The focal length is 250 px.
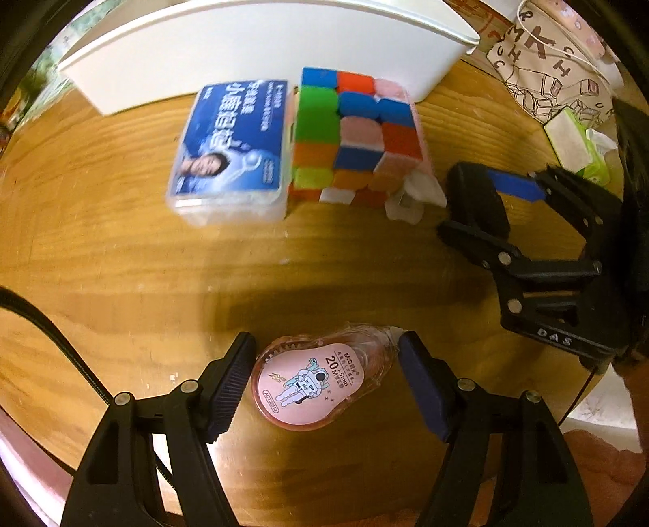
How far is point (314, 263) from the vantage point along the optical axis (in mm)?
130

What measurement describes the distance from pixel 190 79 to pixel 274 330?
183 millimetres

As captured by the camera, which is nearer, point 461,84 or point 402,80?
point 402,80

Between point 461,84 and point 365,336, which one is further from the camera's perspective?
point 461,84

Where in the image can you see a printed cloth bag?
[543, 61]

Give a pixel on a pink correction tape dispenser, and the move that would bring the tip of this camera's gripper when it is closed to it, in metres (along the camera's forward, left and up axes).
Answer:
(320, 381), offset (-0.033, 0.002, -0.012)

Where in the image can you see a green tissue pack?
(576, 142)

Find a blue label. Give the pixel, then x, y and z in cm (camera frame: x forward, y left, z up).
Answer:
[231, 150], at (9.8, 4.3, 5.5)

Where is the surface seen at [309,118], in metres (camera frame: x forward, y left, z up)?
(0.084, 0.006, 0.059)

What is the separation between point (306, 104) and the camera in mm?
85

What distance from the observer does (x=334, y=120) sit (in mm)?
85

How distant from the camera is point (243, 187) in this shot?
0.317 ft

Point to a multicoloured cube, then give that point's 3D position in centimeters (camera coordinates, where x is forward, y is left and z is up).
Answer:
(357, 133), at (8.5, -1.2, 5.3)

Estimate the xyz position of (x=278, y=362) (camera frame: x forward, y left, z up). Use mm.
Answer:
(100, 20, -39)

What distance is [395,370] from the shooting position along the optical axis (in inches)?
5.00

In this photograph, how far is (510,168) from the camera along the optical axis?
17.3cm

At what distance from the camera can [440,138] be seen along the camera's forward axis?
6.35 inches

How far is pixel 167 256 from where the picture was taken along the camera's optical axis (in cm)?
11.8

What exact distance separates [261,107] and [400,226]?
4.05 inches

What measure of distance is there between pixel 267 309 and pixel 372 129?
97mm

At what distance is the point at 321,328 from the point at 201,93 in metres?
0.149

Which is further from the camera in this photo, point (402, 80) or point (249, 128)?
point (402, 80)

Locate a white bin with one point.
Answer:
(251,52)
